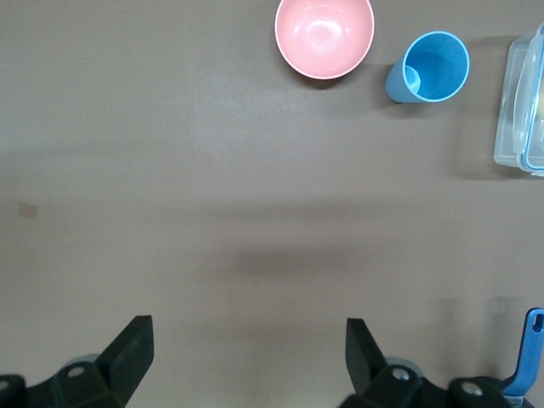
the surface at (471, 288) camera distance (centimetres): 56.2
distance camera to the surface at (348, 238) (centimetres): 54.5
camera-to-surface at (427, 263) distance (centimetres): 55.3
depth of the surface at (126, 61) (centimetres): 49.8
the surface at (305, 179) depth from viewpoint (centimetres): 52.9
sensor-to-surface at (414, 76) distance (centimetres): 50.2
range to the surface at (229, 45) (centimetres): 49.5
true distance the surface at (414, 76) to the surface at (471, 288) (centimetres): 36.9
